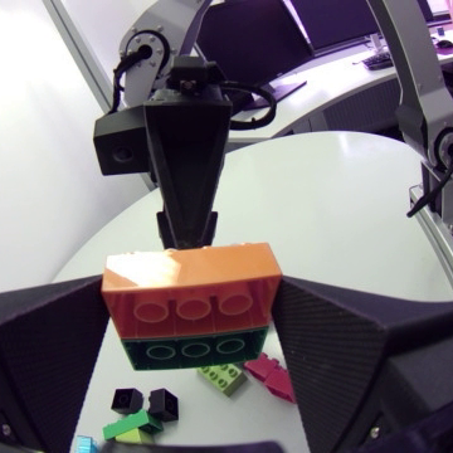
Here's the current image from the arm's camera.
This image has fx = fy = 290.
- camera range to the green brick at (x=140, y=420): 24.1cm.
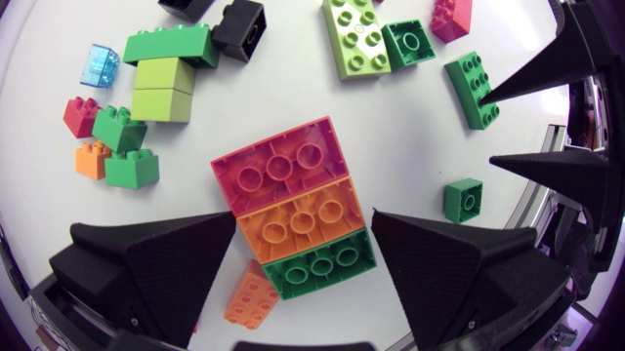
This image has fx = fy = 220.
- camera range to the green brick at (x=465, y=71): 13.1cm.
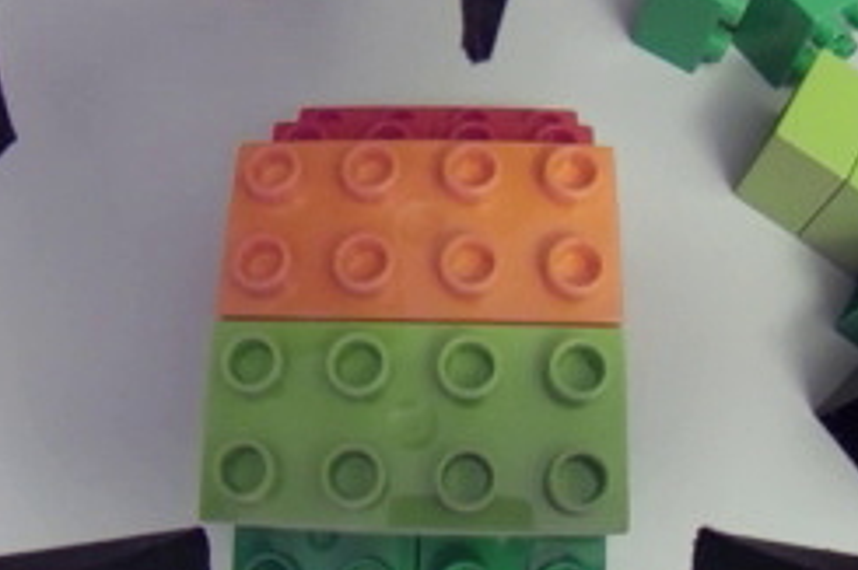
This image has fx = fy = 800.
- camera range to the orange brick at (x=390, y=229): 12.2cm.
